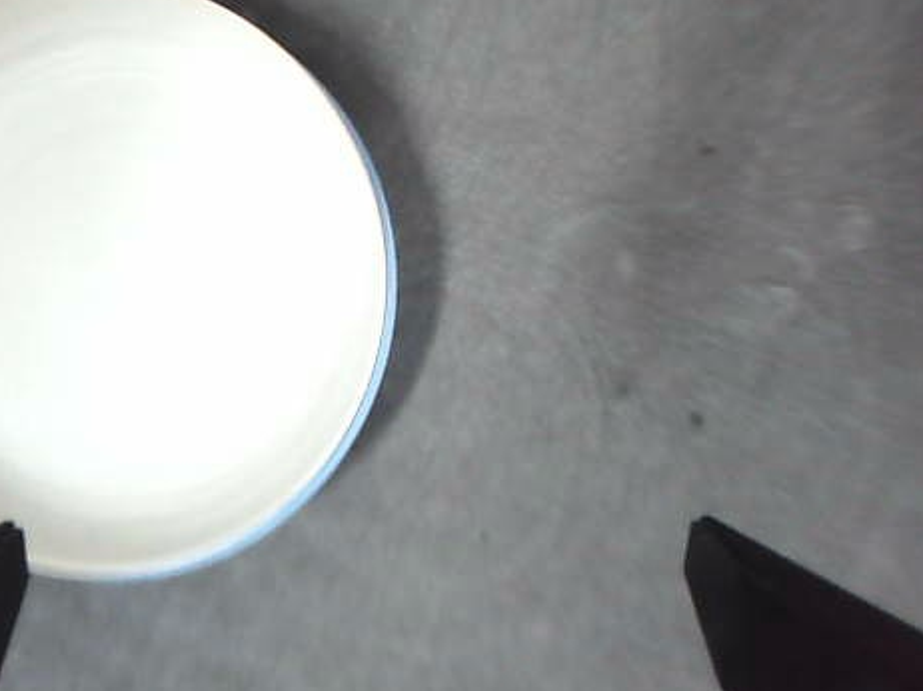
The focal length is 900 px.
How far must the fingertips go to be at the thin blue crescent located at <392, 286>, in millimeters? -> 175 mm
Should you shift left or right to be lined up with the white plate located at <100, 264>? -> Left
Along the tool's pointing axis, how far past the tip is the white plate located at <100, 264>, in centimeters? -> 20.7 cm
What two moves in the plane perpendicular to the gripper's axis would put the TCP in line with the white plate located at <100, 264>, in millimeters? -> 92 mm to the left and 22 mm down
